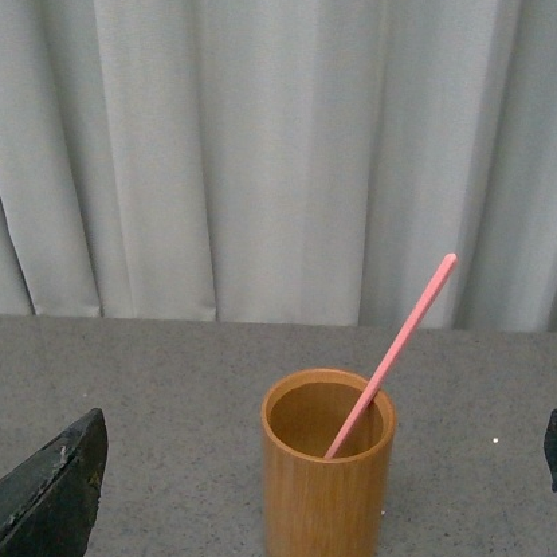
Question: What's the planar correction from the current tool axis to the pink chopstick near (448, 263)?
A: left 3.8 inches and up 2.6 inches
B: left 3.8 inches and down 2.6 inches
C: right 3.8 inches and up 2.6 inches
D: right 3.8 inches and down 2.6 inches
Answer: D

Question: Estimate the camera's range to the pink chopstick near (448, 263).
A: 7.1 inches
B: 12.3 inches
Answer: B

